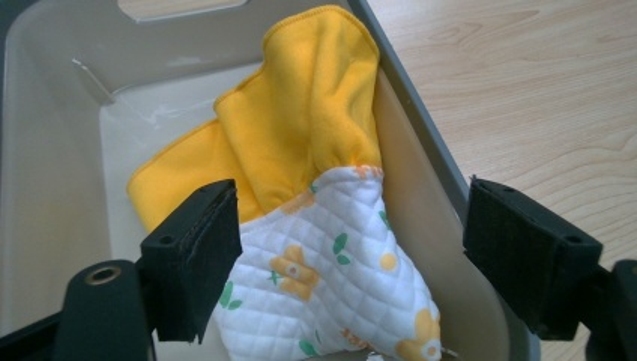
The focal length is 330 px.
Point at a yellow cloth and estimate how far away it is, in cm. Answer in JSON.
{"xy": [293, 128], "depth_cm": 15.9}
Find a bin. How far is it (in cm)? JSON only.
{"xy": [113, 78], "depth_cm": 23.5}
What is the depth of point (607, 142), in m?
0.272
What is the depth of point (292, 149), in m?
0.170
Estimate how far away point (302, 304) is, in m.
0.172
